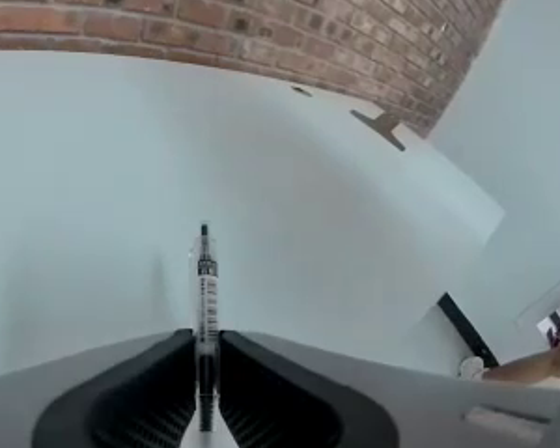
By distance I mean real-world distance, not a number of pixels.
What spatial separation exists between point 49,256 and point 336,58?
908 mm

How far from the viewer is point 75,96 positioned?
27.2 cm

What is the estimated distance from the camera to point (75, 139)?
8.75 inches

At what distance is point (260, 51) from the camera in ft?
2.093

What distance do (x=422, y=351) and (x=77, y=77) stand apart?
535 millimetres

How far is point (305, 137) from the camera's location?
46.9 cm

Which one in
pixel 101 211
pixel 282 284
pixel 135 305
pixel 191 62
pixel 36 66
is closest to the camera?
pixel 135 305

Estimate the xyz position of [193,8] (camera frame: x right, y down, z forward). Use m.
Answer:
(-0.157, -0.449, 0.467)

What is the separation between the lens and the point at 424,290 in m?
0.309

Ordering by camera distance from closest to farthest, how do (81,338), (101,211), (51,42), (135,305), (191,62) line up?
(81,338) → (135,305) → (101,211) → (51,42) → (191,62)

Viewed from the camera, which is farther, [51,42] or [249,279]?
[51,42]

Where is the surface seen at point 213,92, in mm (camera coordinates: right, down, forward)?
(-109, -233, 455)

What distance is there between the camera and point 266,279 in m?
0.218

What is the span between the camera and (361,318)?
236 millimetres

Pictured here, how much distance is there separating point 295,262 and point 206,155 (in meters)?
0.154

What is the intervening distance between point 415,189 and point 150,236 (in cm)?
49.0

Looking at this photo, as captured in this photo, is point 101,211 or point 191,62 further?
point 191,62

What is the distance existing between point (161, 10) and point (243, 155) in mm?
398

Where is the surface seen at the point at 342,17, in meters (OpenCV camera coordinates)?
(0.206, -0.572, 0.698)

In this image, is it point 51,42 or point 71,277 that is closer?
point 71,277

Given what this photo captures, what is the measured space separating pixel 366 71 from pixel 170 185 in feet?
3.083

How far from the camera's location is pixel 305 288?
0.756 feet

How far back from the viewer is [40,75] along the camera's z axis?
27.2cm
